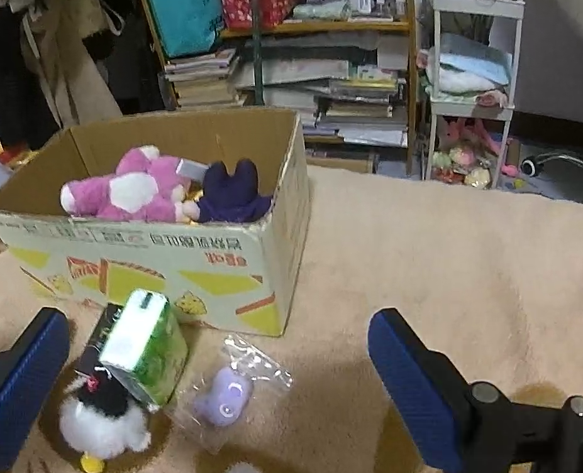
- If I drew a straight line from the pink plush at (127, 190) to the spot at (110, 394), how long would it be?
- 15.7 centimeters
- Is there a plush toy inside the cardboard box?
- Yes, there is a plush toy inside the cardboard box.
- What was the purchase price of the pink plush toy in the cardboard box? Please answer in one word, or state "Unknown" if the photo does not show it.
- Unknown
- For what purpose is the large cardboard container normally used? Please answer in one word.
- Storage
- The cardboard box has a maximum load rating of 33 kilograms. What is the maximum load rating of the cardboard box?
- 33 kilograms
